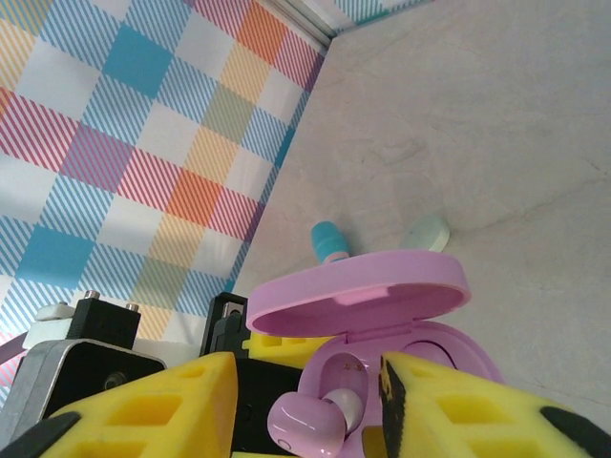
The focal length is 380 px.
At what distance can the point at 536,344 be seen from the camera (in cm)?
31.4

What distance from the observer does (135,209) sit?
65.5 centimetres

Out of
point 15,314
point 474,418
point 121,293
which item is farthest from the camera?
point 121,293

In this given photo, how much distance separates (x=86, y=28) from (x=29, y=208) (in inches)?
11.44

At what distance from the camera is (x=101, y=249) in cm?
63.6

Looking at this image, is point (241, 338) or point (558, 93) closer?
point (241, 338)

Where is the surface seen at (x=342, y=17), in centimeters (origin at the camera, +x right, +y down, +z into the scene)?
(8.1, -41.8, 73.2)

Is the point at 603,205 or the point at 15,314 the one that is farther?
the point at 15,314

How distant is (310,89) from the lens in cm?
81.6

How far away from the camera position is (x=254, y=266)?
2.279 feet

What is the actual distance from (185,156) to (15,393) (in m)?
0.618

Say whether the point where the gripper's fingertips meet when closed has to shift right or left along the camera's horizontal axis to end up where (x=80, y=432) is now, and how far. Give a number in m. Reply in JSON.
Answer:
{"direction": "left", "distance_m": 0.036}

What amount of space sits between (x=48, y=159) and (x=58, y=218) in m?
0.093

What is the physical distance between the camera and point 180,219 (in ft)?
2.310

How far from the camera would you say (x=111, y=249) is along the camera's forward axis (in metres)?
0.645

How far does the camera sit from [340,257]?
1.592ft

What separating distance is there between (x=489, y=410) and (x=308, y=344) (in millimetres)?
71

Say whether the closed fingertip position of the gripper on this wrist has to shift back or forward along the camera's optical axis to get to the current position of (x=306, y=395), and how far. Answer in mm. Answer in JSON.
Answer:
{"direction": "forward", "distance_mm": 20}

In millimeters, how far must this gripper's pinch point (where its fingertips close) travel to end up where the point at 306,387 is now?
24

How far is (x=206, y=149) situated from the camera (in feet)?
2.325

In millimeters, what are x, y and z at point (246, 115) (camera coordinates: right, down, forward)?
(-107, -227, 743)

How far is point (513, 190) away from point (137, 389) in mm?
393

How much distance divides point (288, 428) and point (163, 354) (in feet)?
0.260

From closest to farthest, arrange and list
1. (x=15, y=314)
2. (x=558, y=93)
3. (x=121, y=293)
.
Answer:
1. (x=558, y=93)
2. (x=15, y=314)
3. (x=121, y=293)

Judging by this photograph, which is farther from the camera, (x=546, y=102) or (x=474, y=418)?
(x=546, y=102)

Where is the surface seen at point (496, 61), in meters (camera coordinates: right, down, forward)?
(0.230, -0.198, 0.436)

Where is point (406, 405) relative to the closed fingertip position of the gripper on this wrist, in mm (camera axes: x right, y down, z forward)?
(18, -3, -24)
